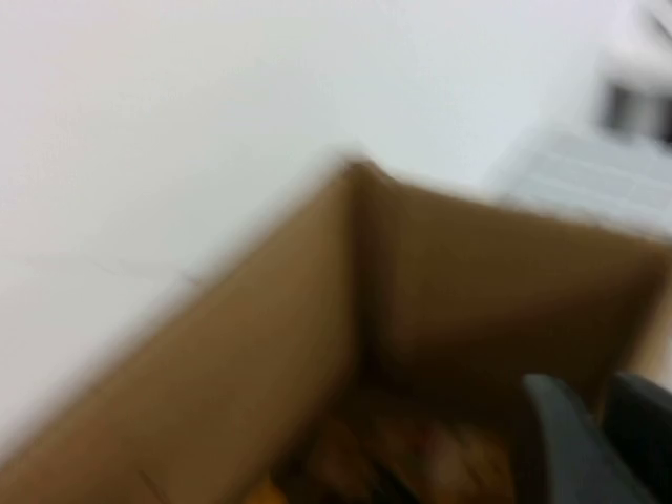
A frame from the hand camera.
Of the spot at pixel (591, 47) and the spot at pixel (362, 327), the one with the larger depth is the spot at pixel (591, 47).
The distance from the camera to the spot at pixel (420, 205) comes out to three hundred twenty-six millimetres.
In the comparison between the spot at pixel (72, 299) and the spot at pixel (655, 153), the closer to the camera is the spot at pixel (72, 299).
From where the picture was taken, the spot at pixel (588, 225) is about two hundred eighty-three millimetres away.
The camera is separated from the spot at pixel (74, 119) by two hundred sixty-five millimetres.
distance from the spot at pixel (362, 327) to the spot at pixel (655, 153) is roughly four hundred fifteen millimetres
Measured point to point, the spot at pixel (72, 299) and the spot at pixel (74, 119) are ninety millimetres apart.
